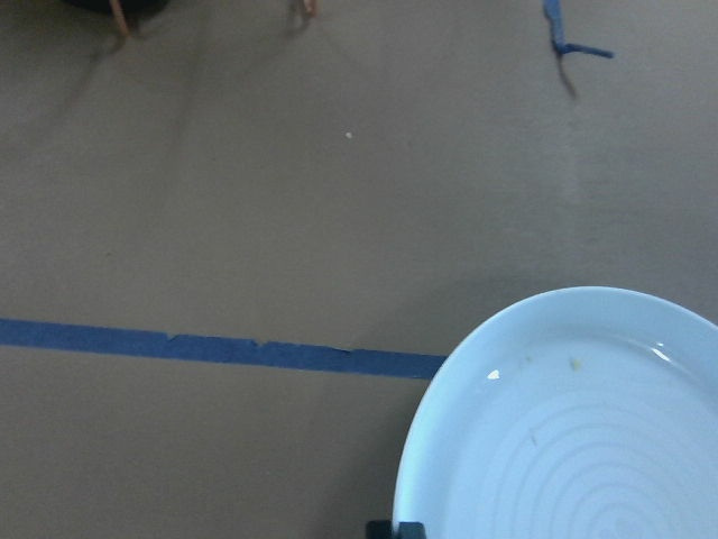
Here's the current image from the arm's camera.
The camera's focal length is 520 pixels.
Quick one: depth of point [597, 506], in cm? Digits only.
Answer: 18
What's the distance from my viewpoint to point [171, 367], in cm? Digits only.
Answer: 19
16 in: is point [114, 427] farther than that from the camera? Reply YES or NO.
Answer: NO.
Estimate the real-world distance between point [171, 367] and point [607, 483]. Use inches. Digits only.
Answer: 6
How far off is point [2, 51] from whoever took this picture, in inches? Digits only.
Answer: 9
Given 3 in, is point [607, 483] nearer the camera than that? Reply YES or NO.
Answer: NO.
